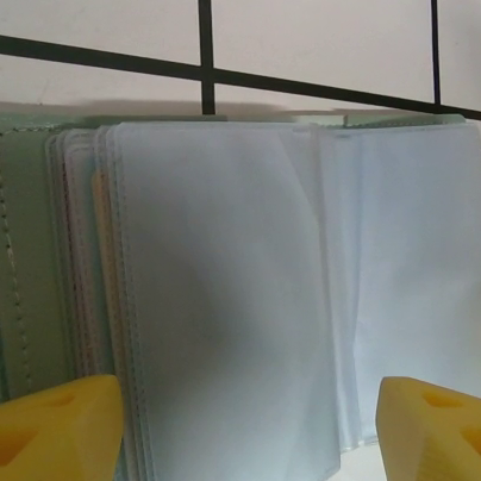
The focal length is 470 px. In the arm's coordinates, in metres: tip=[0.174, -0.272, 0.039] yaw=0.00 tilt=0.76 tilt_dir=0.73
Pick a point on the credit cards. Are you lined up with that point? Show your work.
Credit cards: pixel (101, 260)
Where the gripper would land, going straight down: (206, 376)
Error right in the picture: about -0.023 m
Error up in the picture: about 0.027 m
Picture right, in the arm's axes = (cos(yaw), sin(yaw)) = (cos(0.00), sin(0.00)) = (1.000, 0.000)
Picture up, in the arm's axes = (-sin(yaw), cos(yaw)) = (0.000, 1.000)
Move = error right * picture right + error up * picture up = -0.023 * (1.000, 0.000) + 0.027 * (0.000, 1.000) = (-0.023, 0.027) m
New position = tip + move = (0.174, -0.272) + (-0.023, 0.027) = (0.151, -0.245) m
Length of the move = sqrt((-0.023)^2 + 0.027^2) = 0.035 m
Lined up (within 0.02 m)? 0.035 >= 0.02, so no
